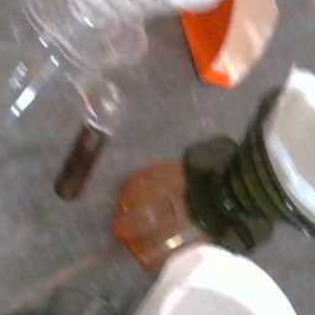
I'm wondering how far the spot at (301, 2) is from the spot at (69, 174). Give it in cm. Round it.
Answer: 63
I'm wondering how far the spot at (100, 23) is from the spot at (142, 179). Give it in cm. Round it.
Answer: 14
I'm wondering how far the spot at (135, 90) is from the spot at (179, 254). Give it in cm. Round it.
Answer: 32
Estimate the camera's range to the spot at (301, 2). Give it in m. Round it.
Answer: 0.83
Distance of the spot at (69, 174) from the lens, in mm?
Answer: 344
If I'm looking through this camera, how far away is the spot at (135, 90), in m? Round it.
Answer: 0.50
